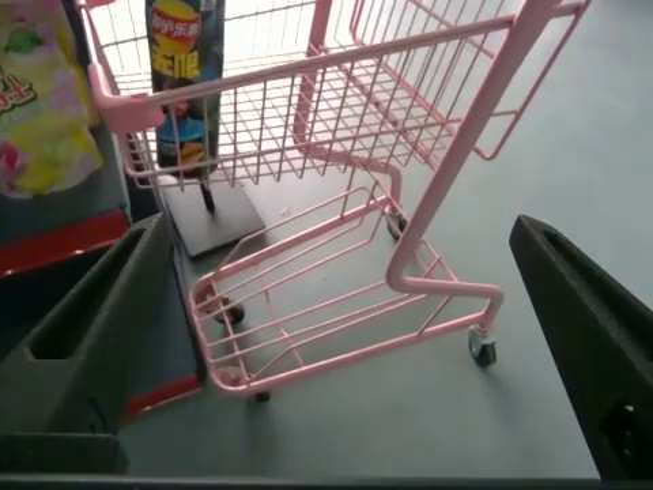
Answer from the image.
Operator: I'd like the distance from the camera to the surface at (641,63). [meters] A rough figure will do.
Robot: Depth: 2.05 m.
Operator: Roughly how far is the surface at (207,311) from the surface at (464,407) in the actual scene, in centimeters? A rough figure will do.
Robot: I'd say 63 cm.
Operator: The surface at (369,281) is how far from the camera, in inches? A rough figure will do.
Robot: 49 in or so.
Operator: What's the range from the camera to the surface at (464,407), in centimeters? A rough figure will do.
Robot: The surface at (464,407) sits about 105 cm away.
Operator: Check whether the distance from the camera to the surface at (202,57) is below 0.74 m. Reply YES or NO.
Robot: YES
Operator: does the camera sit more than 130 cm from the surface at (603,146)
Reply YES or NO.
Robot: YES
